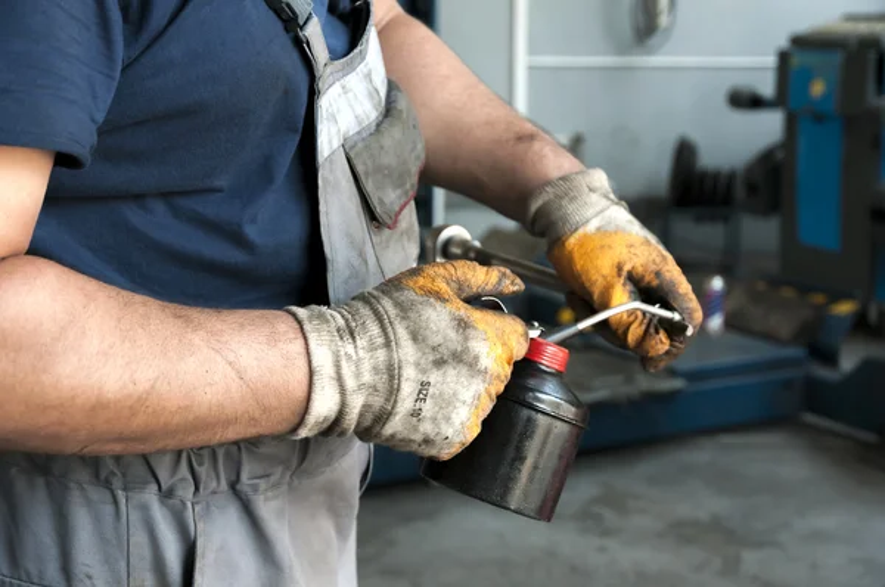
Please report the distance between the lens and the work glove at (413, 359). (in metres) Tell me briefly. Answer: Somewhere near 1.16 metres.
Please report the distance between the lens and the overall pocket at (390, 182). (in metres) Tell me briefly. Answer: Somewhere near 1.31 metres.
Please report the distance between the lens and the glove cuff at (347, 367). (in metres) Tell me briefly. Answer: Somewhere near 1.14 metres.
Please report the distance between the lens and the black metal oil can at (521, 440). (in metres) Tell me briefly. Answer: Somewhere near 1.25 metres.
